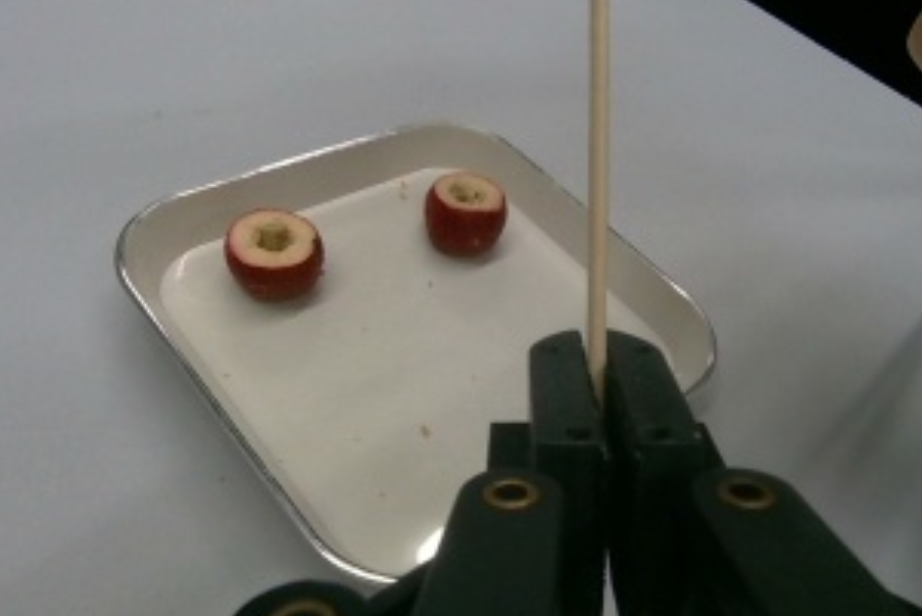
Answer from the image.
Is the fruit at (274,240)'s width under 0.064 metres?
yes

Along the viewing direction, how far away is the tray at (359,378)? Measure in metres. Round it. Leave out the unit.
0.20

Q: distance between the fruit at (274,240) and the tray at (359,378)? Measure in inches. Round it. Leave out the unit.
2

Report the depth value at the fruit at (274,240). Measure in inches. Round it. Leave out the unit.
8

